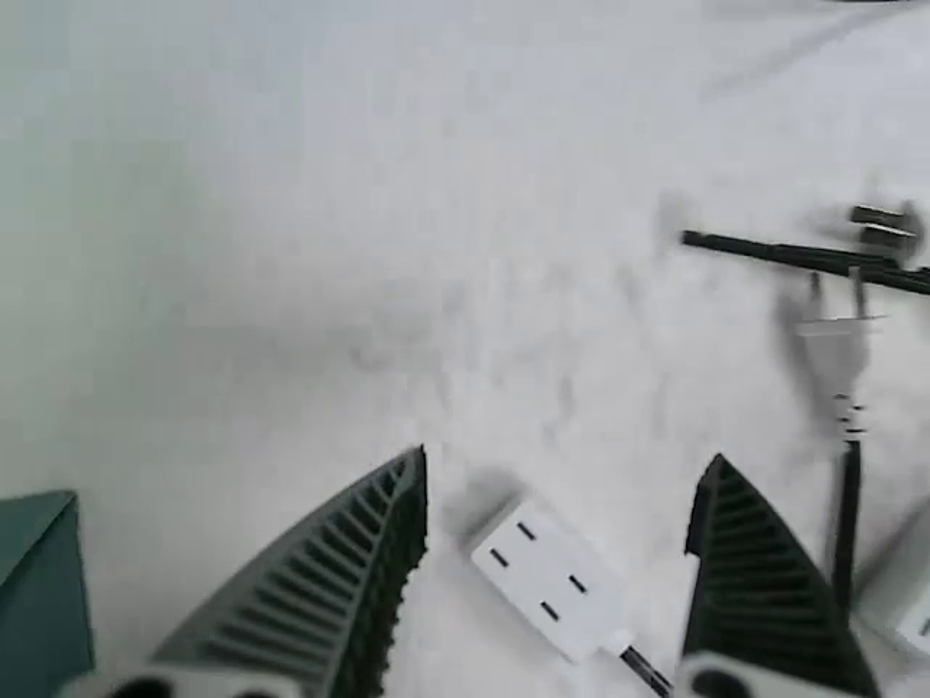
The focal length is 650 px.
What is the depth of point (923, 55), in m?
0.22
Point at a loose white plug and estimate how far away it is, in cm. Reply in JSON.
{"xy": [840, 342], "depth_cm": 21.6}
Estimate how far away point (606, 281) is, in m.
0.23
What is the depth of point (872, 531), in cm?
20.8
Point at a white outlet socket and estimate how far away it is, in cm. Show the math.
Position in the image: (552, 582)
Endpoints: (495, 519), (624, 649)
Size in the image = √((624 − 495)² + (649 − 519)²) = 183 px
Actual size ≈ 5.8 cm
Depth = focal length × actual size / size in the image = 650 × 5.8 / 183 = 20.6 cm
